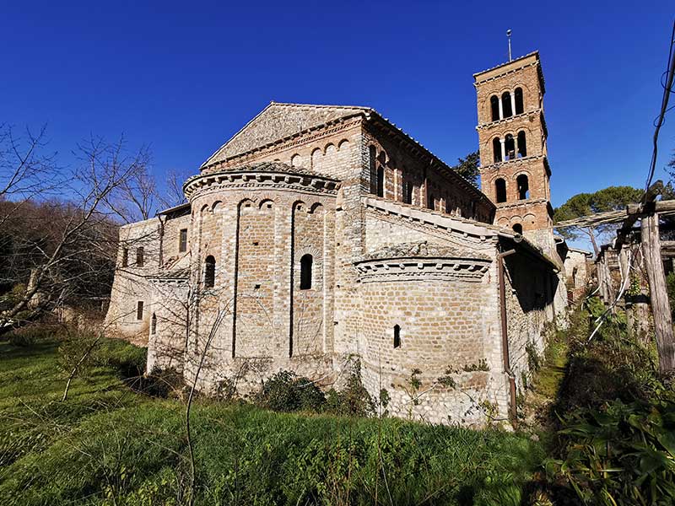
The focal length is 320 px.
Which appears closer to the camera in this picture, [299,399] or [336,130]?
[299,399]

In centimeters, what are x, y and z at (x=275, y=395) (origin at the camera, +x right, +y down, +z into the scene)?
(-191, 440, 969)

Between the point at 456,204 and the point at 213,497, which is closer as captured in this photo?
the point at 213,497

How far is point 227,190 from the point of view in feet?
36.2

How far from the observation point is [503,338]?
850cm

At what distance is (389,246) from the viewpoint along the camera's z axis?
10.1 m

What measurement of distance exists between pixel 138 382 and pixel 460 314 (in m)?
13.2

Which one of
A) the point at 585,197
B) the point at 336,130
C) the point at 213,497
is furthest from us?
the point at 585,197

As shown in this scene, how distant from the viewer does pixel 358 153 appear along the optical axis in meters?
11.2

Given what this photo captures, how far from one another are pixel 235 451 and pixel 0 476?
365cm

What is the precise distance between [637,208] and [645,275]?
9.11m

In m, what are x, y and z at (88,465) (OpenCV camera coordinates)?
(-4.07, 3.46, 5.14)

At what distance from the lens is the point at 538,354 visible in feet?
43.3

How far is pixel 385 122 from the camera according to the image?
1170cm

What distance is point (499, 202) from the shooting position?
79.3 ft

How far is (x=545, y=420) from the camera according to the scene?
8.22 metres

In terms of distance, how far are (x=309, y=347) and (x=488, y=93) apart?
23466 millimetres

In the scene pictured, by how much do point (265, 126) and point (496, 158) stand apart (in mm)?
18364

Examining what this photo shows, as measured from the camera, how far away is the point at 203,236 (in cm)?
1145

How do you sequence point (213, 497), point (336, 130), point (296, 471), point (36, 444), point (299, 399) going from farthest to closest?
point (336, 130), point (299, 399), point (36, 444), point (296, 471), point (213, 497)

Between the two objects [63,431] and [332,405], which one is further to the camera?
[332,405]

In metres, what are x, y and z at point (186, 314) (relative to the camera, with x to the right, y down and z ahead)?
(-5.24, 2.16, 10.96)

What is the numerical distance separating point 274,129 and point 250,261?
6.68m
